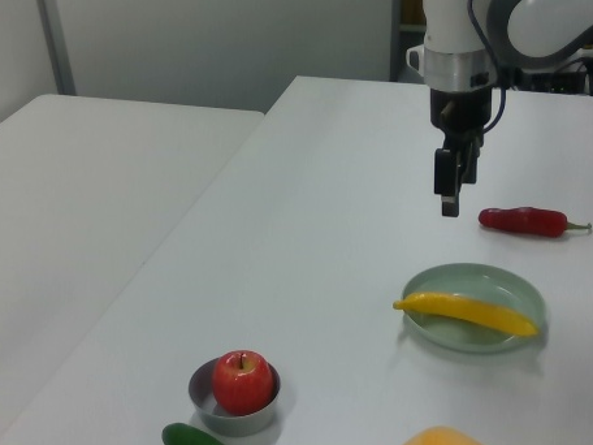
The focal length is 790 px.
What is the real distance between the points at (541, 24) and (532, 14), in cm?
1.3
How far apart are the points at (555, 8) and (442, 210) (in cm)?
31.5
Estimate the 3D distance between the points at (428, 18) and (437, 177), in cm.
19.0
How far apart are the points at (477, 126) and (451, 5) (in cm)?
15.8
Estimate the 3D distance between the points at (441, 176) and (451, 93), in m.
0.101
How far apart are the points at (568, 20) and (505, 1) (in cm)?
6.5
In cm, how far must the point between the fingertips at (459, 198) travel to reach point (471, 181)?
4.3
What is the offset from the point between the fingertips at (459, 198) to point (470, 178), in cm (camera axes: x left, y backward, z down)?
-2.1, -2.4, -3.0
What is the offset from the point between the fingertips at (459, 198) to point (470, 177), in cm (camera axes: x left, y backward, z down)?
-2.0, -2.3, -3.2
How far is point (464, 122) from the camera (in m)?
0.977
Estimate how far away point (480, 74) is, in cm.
93.7
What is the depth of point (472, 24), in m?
0.903
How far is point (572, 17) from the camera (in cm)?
78.9
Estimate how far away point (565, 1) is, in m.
0.784
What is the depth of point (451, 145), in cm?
100.0
